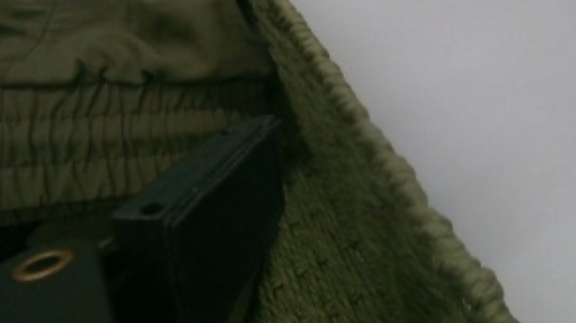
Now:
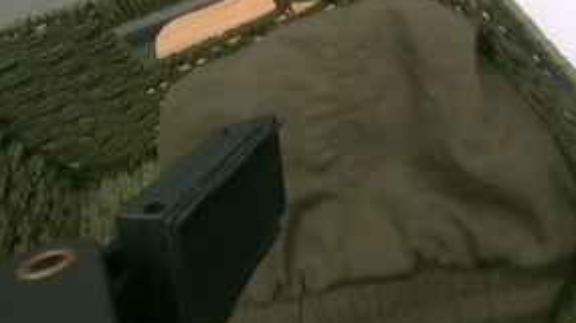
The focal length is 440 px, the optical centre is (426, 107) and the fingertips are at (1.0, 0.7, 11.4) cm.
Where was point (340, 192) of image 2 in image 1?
[36, 35]
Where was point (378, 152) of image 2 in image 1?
[96, 15]
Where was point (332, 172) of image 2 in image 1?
[34, 21]
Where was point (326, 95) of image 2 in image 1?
out of view
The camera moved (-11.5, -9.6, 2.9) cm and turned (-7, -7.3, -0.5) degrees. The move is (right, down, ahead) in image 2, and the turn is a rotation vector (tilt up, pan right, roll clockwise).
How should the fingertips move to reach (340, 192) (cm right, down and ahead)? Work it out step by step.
Match in image 1: (36, 35)
Lens distortion: small
With the camera's turn undone = (36, 35) rotated by (7, 7.3, 0.5) degrees = (119, -15)
Parallax in x = 119 - 340 = -221 px
Pixels from centre = 119 - 426 = -307 px
Depth = (focal length · move right - pixels from centre · move ahead) / parallax = (440 · (-11.5) - (-307) · 2.9) / (-221) = (-5060 - (-890.3)) / (-221) = -4169.7 / (-221) = 18.9 cm
Right of the camera = (x - centre x) · depth / focal length = (340 - 426) · 18.9 / 440 = -3.7 cm
Down from the camera = (y - centre y) · depth / focal length = (192 - 107) · 18.9 / 440 = 3.7 cm
From the fingertips = (right, down, depth) - fingertips = (-3.7, 3.7, 18.9) - (1.0, 0.7, 11.4) = (-4.7, 3.0, 7.5) cm
Between the fingers? no
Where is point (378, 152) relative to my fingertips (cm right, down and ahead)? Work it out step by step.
Match in image 1: (96, 15)
Lens distortion: small
With the camera's turn undone = (96, 15) rotated by (7, 7.3, 0.5) degrees = (169, -35)
Parallax in x = 169 - 378 = -209 px
Pixels from centre = 169 - 426 = -257 px
Depth = (focal length · move right - pixels from centre · move ahead) / parallax = (440 · (-11.5) - (-257) · 2.9) / (-209) = (-5060 - (-745.3)) / (-209) = -4314.7 / (-209) = 20.6 cm
Right of the camera = (x - centre x) · depth / focal length = (378 - 426) · 20.6 / 440 = -2.2 cm
Down from the camera = (y - centre y) · depth / focal length = (152 - 107) · 20.6 / 440 = 2.1 cm
From the fingertips = (right, down, depth) - fingertips = (-2.2, 2.1, 20.6) - (1.0, 0.7, 11.4) = (-3.2, 1.4, 9.2) cm
Between the fingers? no
